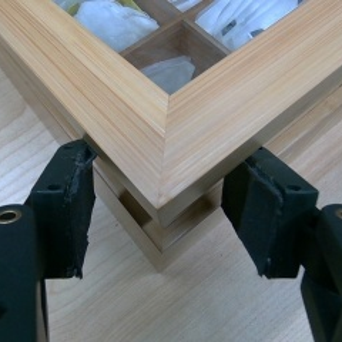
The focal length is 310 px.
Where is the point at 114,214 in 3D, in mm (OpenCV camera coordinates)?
(-33, 25, 177)

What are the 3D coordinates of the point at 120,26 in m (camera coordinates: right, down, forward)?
(-0.026, -0.074, 0.157)

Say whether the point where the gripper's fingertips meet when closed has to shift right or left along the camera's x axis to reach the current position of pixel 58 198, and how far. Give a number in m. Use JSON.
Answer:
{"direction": "left", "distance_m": 0.021}

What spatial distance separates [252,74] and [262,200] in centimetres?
3.8

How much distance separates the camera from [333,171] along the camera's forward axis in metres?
0.204

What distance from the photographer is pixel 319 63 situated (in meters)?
0.096

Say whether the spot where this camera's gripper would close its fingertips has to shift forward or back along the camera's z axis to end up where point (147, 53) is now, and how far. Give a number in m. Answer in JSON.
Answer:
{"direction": "forward", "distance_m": 0.045}

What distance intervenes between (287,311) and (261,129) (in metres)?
0.125

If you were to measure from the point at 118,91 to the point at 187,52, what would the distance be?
0.080 meters

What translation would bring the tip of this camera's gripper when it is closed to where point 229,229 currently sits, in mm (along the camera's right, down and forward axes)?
(41, 39, 79)

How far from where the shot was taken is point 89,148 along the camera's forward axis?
0.324 feet

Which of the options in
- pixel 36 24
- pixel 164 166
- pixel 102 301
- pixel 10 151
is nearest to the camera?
pixel 164 166

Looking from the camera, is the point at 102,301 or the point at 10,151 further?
the point at 10,151

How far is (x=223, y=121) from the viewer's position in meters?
0.088

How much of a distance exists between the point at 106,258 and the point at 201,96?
0.394 feet

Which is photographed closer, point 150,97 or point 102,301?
point 150,97

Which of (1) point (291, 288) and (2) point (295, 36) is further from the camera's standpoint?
(1) point (291, 288)

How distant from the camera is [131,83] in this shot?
96 mm

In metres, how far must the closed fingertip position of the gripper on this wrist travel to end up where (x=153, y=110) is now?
0.021

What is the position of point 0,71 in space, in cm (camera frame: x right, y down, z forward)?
(-13.2, -7.7, 22.7)

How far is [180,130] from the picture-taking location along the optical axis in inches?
3.46

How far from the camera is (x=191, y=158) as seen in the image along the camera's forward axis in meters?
0.084

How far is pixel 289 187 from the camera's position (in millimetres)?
80

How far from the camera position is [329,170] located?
204 millimetres

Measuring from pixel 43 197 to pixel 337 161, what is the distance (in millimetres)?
190

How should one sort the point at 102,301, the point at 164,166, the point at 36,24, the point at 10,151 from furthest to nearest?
the point at 10,151, the point at 102,301, the point at 36,24, the point at 164,166

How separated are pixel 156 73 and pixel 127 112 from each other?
0.074 metres
